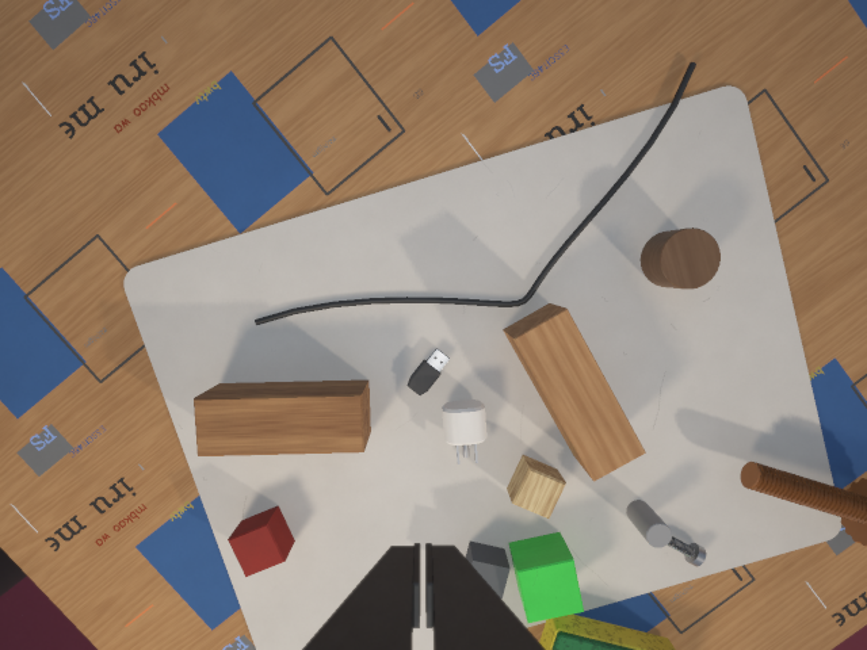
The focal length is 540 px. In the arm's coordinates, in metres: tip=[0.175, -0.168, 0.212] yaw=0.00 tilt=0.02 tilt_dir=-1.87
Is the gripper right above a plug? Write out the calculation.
Plug: pixel (427, 373)
Where the gripper would land: (424, 355)
Offset right in the picture ≈ 0.002 m
Offset up in the picture ≈ -0.010 m
Picture right, in the arm's axes = (cos(yaw), sin(yaw)) = (cos(0.00), sin(0.00)) = (1.000, 0.000)
Picture up, in the arm's axes = (-sin(yaw), cos(yaw)) = (0.000, 1.000)
Move = offset right · picture right + offset up · picture up = 0.002 · (1.000, 0.000) + (-0.010) · (0.000, 1.000) = (0.002, -0.010) m
Target = tip + move = (0.175, -0.168) + (0.002, -0.010) = (0.177, -0.178) m
Length of the move = √(0.002² + (-0.010)²) = 0.010 m
Lined up (within 0.02 m)? 0.010 < 0.02, so yes
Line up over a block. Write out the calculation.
Block: pixel (283, 417)
Where the gripper would land: (424, 355)
Offset right in the picture ≈ -0.090 m
Offset up in the picture ≈ -0.032 m
Picture right, in the arm's axes = (cos(yaw), sin(yaw)) = (cos(0.00), sin(0.00)) = (1.000, 0.000)
Picture up, in the arm's axes = (-sin(yaw), cos(yaw)) = (0.000, 1.000)
Move = offset right · picture right + offset up · picture up = -0.090 · (1.000, 0.000) + (-0.032) · (0.000, 1.000) = (-0.090, -0.032) m
Target = tip + move = (0.175, -0.168) + (-0.090, -0.032) = (0.085, -0.200) m
Length of the move = √((-0.090)² + (-0.032)²) = 0.096 m
Lined up already (within 0.02 m)? 0.096 ≥ 0.02, so no
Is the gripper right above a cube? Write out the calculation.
Cube: pixel (535, 486)
Where the gripper would land: (424, 355)
Offset right in the picture ≈ 0.077 m
Offset up in the picture ≈ -0.086 m
Picture right, in the arm's axes = (cos(yaw), sin(yaw)) = (cos(0.00), sin(0.00)) = (1.000, 0.000)
Picture up, in the arm's axes = (-sin(yaw), cos(yaw)) = (0.000, 1.000)
Move = offset right · picture right + offset up · picture up = 0.077 · (1.000, 0.000) + (-0.086) · (0.000, 1.000) = (0.077, -0.086) m
Target = tip + move = (0.175, -0.168) + (0.077, -0.086) = (0.252, -0.254) m
Length of the move = √(0.077² + (-0.086)²) = 0.115 m
Lined up (within 0.02 m)? 0.115 ≥ 0.02, so no
